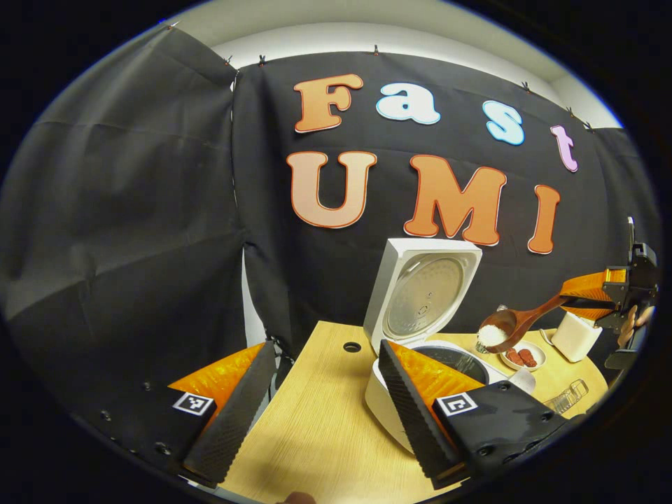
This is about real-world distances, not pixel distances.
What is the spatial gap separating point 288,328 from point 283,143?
1025 millimetres

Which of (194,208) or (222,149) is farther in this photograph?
(222,149)

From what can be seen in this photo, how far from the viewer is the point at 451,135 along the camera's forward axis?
24.82 inches

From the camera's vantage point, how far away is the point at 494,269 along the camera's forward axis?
70.1 centimetres

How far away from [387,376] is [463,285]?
1.241ft

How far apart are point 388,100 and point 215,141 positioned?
2.319 feet

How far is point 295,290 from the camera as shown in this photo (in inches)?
40.79

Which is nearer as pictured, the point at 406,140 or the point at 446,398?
the point at 446,398

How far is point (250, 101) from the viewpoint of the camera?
0.77m

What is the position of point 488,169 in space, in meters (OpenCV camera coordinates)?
(0.557, -0.341, 0.621)

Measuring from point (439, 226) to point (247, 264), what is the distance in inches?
32.48

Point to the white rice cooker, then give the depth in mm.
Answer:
(390, 413), 287 mm

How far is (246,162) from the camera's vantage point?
2.757ft

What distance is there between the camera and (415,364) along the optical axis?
10.7 cm

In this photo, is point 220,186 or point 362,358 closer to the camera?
point 362,358

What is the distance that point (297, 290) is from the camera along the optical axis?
102.8cm

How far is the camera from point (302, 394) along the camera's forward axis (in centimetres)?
42.3

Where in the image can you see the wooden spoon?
(516, 323)

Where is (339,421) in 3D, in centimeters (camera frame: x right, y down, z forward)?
(1.5, 40.6, 34.5)
